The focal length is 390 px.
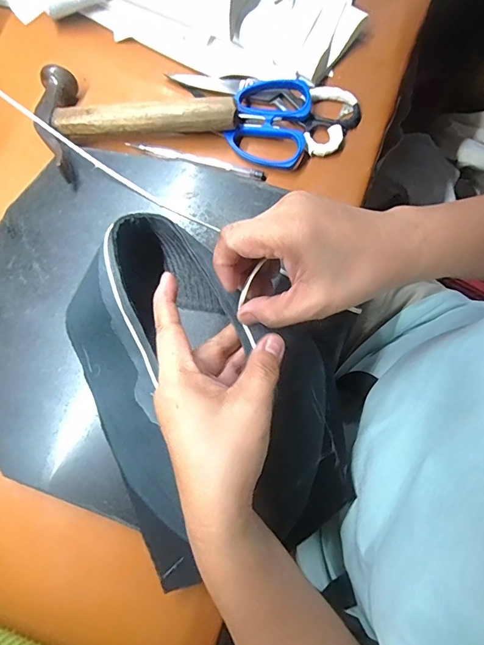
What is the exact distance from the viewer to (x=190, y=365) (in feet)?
0.805

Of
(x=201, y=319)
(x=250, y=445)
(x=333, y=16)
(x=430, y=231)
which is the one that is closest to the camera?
(x=250, y=445)

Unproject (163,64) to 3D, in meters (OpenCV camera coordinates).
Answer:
(-0.080, -0.264, 0.404)

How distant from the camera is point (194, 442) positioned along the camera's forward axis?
23.0 cm

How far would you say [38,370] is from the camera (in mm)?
343

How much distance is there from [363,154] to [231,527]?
346mm

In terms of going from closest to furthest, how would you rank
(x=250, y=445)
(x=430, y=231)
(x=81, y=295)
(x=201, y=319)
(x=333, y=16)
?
(x=250, y=445)
(x=430, y=231)
(x=81, y=295)
(x=201, y=319)
(x=333, y=16)

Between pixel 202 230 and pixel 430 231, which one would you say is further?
pixel 202 230

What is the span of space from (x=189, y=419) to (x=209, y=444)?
0.062 ft

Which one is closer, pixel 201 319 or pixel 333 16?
pixel 201 319

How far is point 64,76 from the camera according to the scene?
0.377 metres

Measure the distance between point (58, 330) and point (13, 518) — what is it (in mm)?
176

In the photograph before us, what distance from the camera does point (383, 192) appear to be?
65.5 centimetres

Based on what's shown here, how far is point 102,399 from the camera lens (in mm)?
331

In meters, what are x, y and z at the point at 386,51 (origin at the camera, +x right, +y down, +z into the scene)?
(0.146, -0.274, 0.398)

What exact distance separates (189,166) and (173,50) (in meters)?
0.137

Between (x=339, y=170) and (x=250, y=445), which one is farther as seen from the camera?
(x=339, y=170)

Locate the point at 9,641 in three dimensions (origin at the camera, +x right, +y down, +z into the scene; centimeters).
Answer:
(-17.6, 24.1, 29.8)

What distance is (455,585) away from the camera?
0.674 ft

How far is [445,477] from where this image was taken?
245 mm

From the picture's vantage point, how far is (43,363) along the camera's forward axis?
343 millimetres

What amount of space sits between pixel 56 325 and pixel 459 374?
324mm

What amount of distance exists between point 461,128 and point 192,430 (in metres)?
0.753
